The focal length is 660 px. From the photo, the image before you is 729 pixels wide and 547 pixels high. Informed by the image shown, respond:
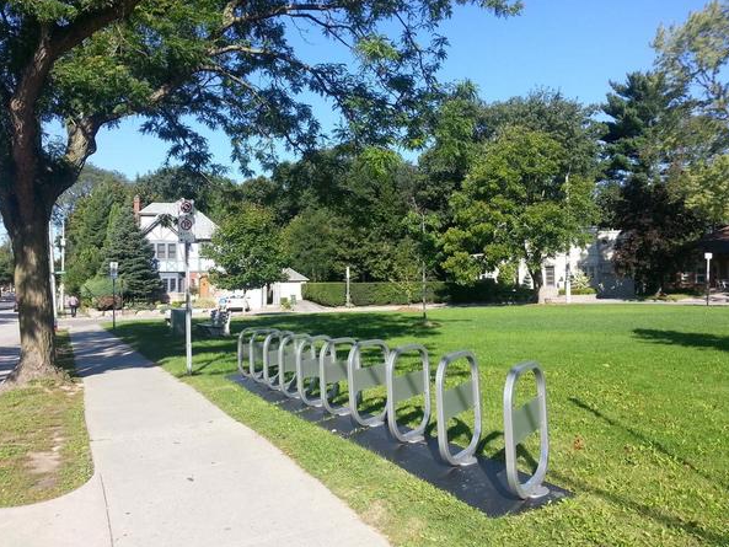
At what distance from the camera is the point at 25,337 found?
1071cm

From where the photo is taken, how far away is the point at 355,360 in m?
6.88

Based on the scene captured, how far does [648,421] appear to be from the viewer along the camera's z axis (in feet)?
22.7

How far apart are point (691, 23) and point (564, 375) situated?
1071 centimetres

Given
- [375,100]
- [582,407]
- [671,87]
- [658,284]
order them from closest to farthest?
[582,407], [375,100], [671,87], [658,284]

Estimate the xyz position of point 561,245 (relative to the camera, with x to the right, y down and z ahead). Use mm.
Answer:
(12687, -1823, 42483)

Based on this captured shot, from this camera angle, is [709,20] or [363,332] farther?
[363,332]

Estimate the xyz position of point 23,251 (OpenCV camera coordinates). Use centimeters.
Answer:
(-554, -36, 1071)

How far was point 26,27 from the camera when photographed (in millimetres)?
9960

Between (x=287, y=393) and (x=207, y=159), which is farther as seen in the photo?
(x=207, y=159)

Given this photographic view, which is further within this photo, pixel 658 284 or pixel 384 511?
pixel 658 284

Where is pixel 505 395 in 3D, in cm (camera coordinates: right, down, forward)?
(97, 83, 450)

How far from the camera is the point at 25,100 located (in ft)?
31.4

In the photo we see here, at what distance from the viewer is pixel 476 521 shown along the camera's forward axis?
4.18 meters

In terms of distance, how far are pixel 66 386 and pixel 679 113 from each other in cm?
1603

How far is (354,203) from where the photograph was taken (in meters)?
14.3

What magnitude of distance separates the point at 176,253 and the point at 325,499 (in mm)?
57713

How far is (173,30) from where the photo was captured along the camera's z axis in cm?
991

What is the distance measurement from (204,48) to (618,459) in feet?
27.9

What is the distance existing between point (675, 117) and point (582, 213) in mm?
26514

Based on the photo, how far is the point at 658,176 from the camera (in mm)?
53093

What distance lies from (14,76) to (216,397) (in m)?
6.46

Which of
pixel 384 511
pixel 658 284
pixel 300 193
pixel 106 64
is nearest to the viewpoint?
pixel 384 511
